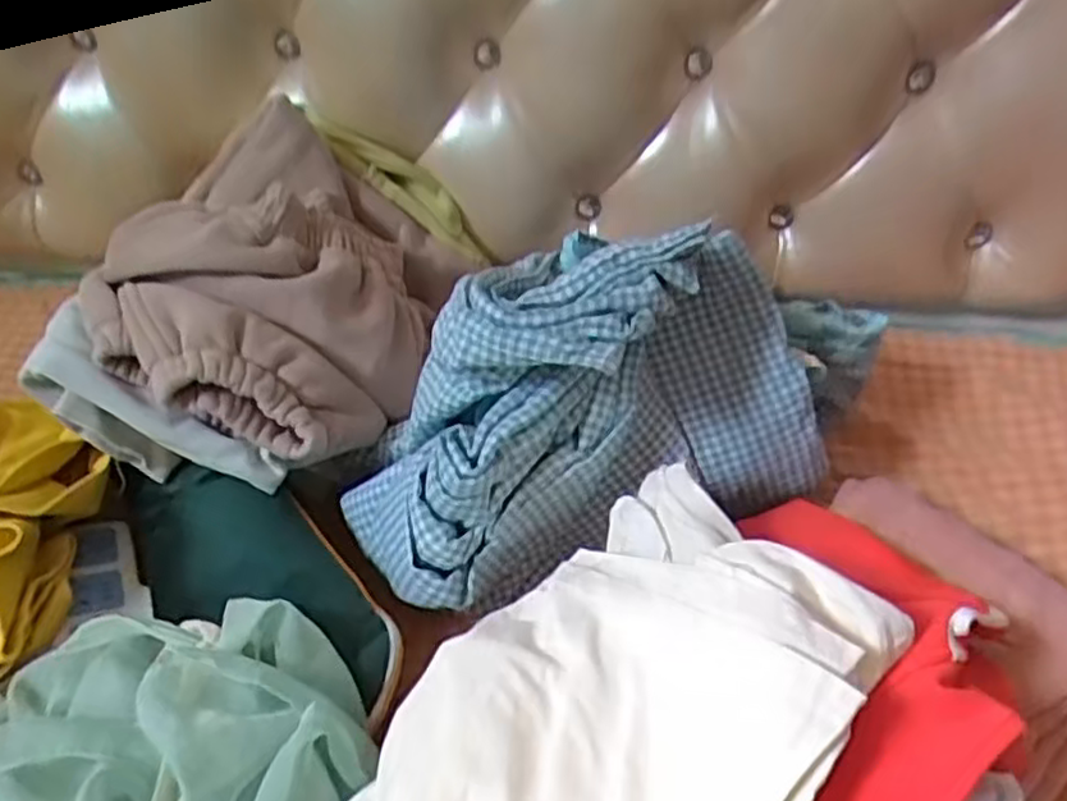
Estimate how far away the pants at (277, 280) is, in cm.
62.6
